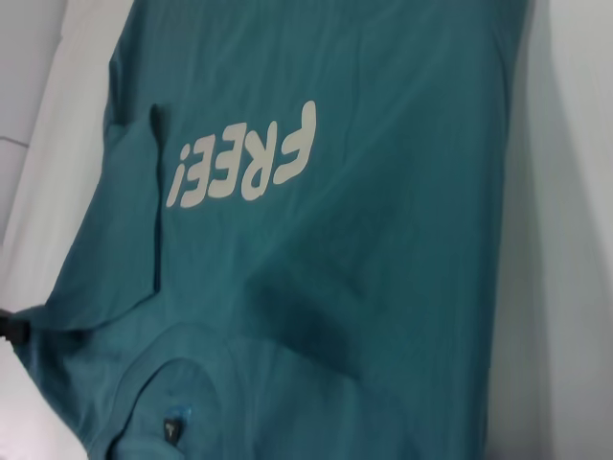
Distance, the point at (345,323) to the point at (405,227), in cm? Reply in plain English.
In the real scene, the point at (345,323) and the point at (405,227) are separated by 5.4cm, point to point.
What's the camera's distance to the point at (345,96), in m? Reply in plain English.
The camera sees the point at (345,96) at a depth of 0.318m.
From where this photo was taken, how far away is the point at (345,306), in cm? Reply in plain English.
The point at (345,306) appears at a camera distance of 27.6cm.
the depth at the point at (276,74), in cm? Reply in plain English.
Along the camera's viewing axis, the point at (276,74) is 38.2cm out.
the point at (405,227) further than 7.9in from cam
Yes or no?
Yes
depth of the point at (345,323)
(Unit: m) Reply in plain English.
In this image, the depth of the point at (345,323) is roughly 0.273m.
